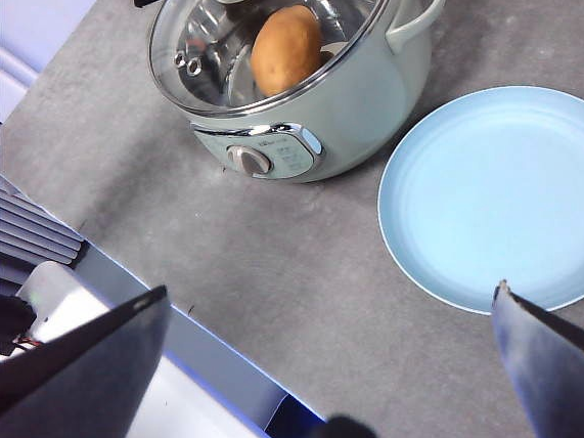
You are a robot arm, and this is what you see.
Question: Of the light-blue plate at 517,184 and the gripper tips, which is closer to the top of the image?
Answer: the light-blue plate at 517,184

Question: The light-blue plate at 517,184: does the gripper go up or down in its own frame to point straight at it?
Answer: down

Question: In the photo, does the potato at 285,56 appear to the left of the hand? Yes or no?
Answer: yes

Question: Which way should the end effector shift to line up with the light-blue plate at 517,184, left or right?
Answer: right

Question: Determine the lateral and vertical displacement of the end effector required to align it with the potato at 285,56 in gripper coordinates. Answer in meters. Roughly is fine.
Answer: 0.04 m left / 0.05 m up

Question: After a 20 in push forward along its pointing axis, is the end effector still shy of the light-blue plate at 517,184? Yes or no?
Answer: no

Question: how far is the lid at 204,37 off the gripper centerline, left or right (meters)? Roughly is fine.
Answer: 0.13 m left

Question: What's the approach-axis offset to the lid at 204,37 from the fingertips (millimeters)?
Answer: 371 mm

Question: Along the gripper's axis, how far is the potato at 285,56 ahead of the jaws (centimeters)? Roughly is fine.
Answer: 32 cm

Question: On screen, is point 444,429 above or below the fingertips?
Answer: below

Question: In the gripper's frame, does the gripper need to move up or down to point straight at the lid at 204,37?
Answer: up

